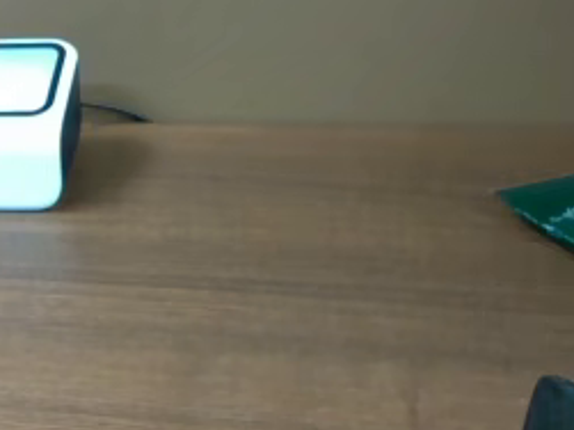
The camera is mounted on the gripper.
[INFO] 3D dist pixel (501,85) to pixel (531,373): 0.304 m
[INFO] nearer the camera, pixel (72,106) or pixel (204,74): pixel (72,106)
[INFO] real distance pixel (72,106) to pixel (113,78): 0.099 m
[INFO] which nearer pixel (113,78) vs pixel (531,373): pixel (531,373)
